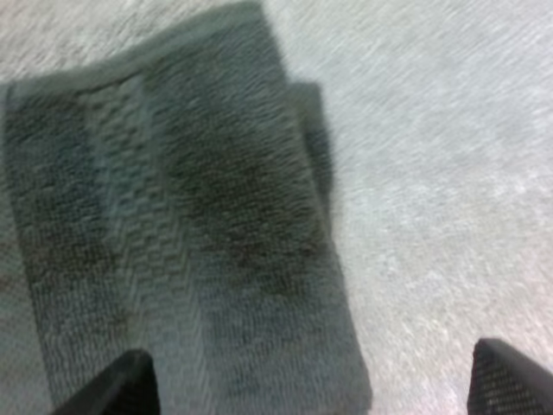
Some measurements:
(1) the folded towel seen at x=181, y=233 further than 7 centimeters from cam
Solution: Yes
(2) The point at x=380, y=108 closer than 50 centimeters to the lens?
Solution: Yes
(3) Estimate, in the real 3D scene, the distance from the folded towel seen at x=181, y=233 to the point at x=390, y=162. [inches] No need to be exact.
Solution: 5
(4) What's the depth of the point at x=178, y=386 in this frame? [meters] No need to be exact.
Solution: 0.13
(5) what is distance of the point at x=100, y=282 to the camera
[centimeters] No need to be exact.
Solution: 13
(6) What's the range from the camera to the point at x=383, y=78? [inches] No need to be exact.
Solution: 9
